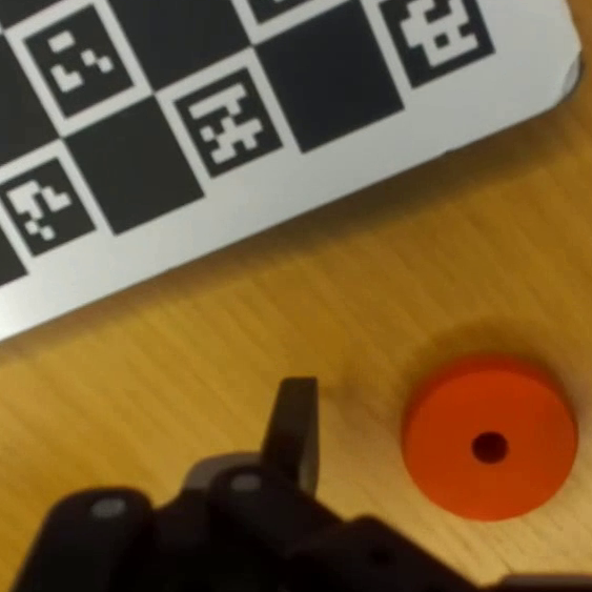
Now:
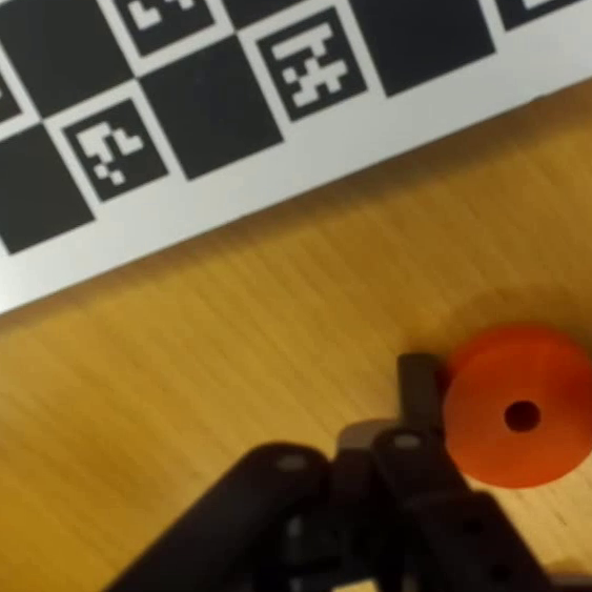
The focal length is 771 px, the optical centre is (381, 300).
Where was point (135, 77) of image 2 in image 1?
[60, 137]
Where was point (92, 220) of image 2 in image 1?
[25, 274]
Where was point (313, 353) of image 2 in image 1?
[252, 401]
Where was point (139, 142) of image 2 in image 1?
[66, 199]
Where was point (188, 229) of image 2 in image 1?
[117, 282]
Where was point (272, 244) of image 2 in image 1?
[208, 294]
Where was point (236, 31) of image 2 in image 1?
[153, 92]
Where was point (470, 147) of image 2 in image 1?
[397, 198]
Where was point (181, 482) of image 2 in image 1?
hidden
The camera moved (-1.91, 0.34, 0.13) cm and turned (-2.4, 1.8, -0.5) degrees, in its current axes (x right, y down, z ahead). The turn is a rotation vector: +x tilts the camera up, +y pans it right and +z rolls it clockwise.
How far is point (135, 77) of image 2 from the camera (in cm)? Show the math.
In image 1: (60, 137)
Lens distortion: small
With the camera's turn undone = (60, 137) rotated by (2.4, -1.8, 0.5) degrees = (29, 97)
Shift in x = 29 - 135 = -106 px
Pixels from centre = 29 - 381 = -352 px
Depth = (focal length * move right - pixels from centre * move ahead) / shift = (771 * (-1.91) - (-352) * 0.13) / (-106) = (-1472.61 - (-45.76)) / (-106) = -1426.85 / (-106) = 13.5 cm
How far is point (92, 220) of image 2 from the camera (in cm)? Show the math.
In image 1: (25, 274)
Lens distortion: small
With the camera's turn undone = (25, 274) rotated by (2.4, -1.8, 0.5) degrees = (-5, 238)
Shift in x = -5 - 92 = -97 px
Pixels from centre = -5 - 381 = -386 px
Depth = (focal length * move right - pixels from centre * move ahead) / shift = (771 * (-1.91) - (-386) * 0.13) / (-97) = (-1472.61 - (-50.18)) / (-97) = -1422.43 / (-97) = 14.7 cm
